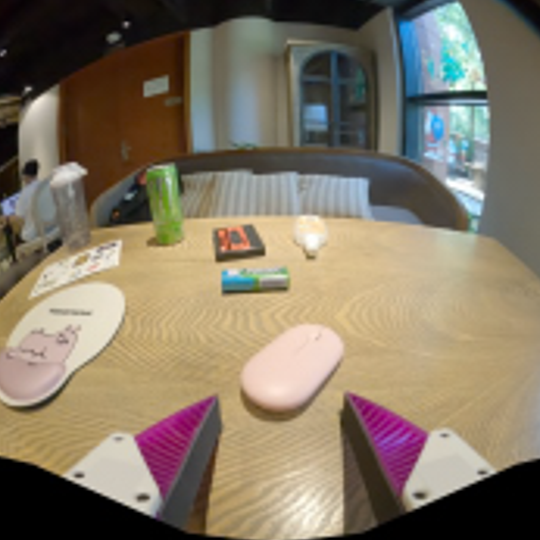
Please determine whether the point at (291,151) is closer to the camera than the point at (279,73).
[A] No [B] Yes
B
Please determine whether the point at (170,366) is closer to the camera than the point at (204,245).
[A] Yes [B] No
A
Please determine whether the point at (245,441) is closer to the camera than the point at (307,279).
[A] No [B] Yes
B
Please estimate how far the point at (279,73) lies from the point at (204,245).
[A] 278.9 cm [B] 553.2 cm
A
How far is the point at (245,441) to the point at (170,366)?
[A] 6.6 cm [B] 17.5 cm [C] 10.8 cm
C
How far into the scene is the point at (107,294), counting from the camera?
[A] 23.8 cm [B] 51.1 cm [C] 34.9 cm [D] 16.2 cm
C
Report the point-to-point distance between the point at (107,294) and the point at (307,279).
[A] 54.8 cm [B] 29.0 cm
B
